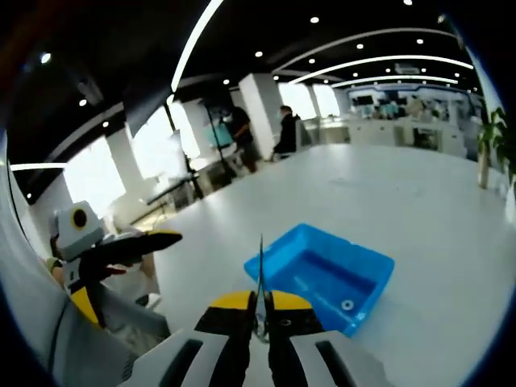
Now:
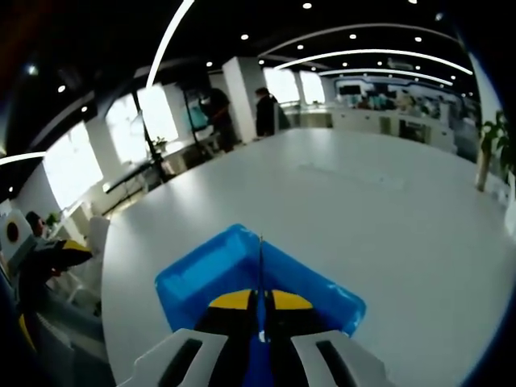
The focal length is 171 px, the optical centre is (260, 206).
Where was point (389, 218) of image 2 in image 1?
[401, 215]
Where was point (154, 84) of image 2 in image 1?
[174, 101]
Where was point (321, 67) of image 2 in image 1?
[333, 79]
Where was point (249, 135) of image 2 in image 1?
[268, 152]
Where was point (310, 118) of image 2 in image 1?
[327, 133]
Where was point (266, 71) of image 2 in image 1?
[281, 86]
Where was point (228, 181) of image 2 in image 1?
[269, 194]
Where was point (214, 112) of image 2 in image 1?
[236, 130]
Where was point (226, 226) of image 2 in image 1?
[279, 228]
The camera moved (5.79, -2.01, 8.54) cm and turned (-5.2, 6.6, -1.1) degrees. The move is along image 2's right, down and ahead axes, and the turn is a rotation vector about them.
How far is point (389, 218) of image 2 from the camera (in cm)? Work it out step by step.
Same point in image 1: (401, 215)
Lens distortion: too large to triangulate
Depth by eye ≈ 22.4 cm
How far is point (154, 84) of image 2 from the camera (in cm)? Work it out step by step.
Same point in image 1: (174, 101)
Lens distortion: too large to triangulate
Depth by eye ≈ 256.3 cm
